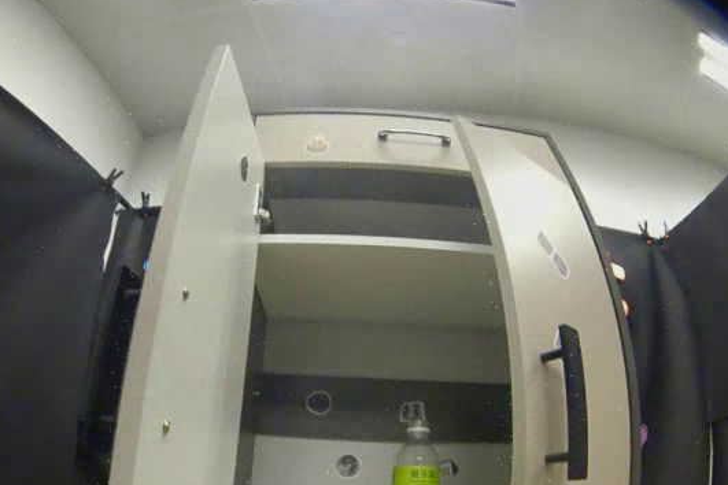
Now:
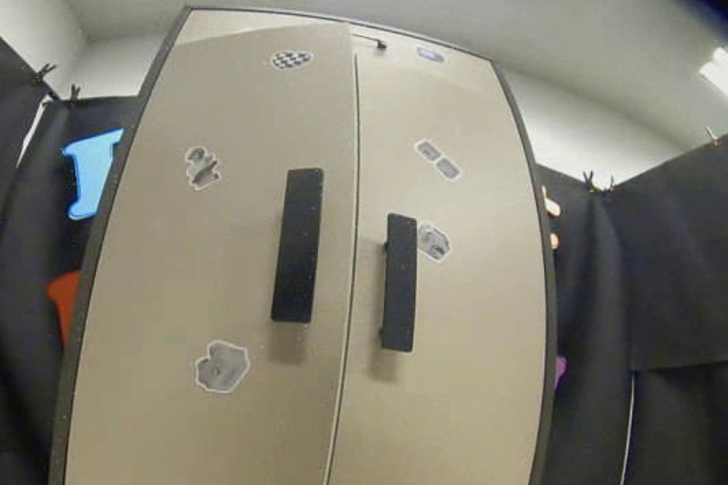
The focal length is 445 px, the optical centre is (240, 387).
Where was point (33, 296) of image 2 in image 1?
hidden
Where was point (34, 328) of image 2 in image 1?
hidden
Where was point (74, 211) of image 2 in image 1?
hidden
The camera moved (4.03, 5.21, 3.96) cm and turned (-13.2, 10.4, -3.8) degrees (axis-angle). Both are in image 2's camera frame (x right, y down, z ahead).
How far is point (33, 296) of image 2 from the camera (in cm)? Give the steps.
In image 1: hidden, so can't triangulate
Estimated depth ~ 105.9 cm
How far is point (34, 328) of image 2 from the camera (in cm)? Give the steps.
In image 1: hidden, so can't triangulate
Estimated depth ~ 106.2 cm
